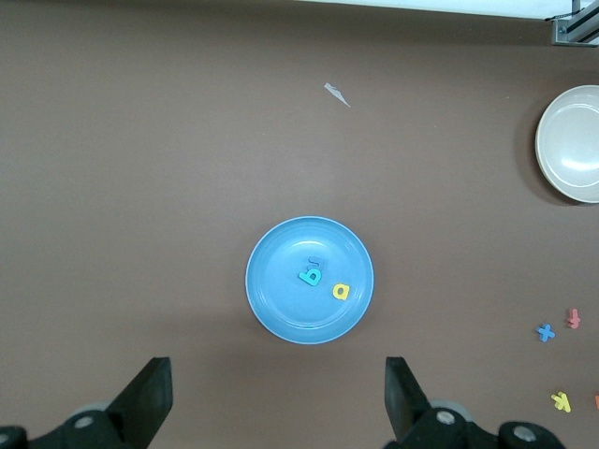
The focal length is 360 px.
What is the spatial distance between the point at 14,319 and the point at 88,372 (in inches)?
5.41

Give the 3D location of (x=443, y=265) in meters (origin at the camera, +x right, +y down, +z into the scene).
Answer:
(0.234, 0.061, 0.601)

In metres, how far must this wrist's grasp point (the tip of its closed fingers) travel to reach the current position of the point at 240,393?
0.463

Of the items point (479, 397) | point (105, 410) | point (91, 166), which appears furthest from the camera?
point (479, 397)

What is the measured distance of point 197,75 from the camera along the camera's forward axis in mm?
574

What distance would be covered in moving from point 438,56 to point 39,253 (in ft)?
2.343

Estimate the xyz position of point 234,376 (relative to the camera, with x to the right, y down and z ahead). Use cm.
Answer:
(-10.8, 23.4, 57.2)

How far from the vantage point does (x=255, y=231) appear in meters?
0.579

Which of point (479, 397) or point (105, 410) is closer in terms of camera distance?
point (105, 410)

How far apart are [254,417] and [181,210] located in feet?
1.147

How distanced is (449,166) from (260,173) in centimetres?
31.4

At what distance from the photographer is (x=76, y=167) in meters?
0.558

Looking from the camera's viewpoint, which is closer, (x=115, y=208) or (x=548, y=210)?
(x=115, y=208)

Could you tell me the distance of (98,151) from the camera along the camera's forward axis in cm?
56.1

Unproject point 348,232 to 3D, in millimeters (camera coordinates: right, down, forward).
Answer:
(72, 6, 563)

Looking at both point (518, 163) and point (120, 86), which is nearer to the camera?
point (120, 86)

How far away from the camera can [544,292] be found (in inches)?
24.14

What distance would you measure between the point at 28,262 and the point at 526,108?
846 millimetres

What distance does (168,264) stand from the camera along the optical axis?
568mm

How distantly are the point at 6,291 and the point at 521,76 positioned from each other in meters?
0.904

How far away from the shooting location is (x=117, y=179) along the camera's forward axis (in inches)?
22.16

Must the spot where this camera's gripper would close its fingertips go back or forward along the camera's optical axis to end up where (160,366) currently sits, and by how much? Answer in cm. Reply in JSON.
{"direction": "back", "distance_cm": 2.5}

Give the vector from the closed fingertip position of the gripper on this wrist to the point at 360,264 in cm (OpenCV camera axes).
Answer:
(10.3, -0.6, 41.1)

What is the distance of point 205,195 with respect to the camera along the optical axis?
1.881ft

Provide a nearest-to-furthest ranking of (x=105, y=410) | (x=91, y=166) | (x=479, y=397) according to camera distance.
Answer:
1. (x=105, y=410)
2. (x=91, y=166)
3. (x=479, y=397)

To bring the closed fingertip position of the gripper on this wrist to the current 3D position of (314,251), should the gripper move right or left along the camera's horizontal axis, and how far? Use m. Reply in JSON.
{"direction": "right", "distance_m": 0.029}

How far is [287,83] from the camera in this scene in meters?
0.585
